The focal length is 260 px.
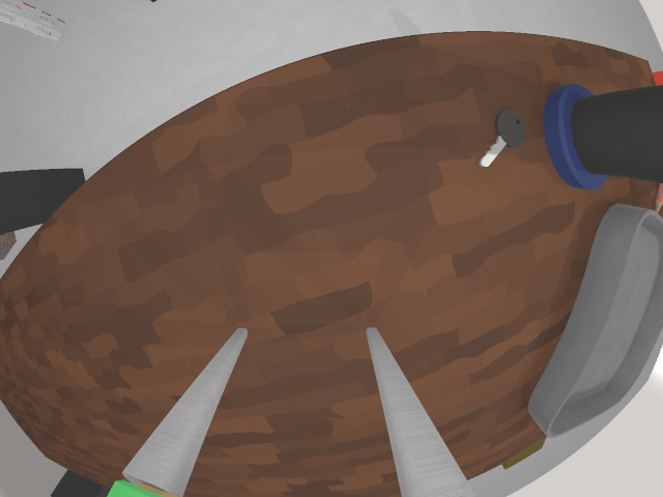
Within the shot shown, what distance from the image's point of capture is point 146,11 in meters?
0.746

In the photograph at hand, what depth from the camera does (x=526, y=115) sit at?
0.142 meters

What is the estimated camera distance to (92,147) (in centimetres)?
91.6

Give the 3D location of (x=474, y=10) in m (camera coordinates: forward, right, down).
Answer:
(0.809, 0.726, -1.202)

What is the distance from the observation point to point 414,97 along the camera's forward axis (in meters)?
0.141

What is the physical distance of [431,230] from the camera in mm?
161

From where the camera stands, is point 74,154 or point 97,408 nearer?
point 97,408

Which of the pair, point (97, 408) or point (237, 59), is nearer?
point (97, 408)

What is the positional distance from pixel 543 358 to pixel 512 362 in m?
0.050

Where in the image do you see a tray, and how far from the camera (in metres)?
(596, 318), 0.151 metres

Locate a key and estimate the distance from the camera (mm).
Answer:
[506, 135], 143 mm

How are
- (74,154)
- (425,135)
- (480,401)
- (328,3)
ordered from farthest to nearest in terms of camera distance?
(74,154) > (328,3) > (480,401) > (425,135)

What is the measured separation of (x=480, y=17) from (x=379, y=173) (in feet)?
4.895

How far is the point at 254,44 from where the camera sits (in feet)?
2.819

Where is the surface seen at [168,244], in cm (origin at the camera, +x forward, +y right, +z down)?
(15.9, -11.2, -0.2)

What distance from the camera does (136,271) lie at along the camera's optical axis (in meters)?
0.162

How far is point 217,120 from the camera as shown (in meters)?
0.141

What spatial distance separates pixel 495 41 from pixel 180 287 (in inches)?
11.67

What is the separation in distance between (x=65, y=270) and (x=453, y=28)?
150.4 cm
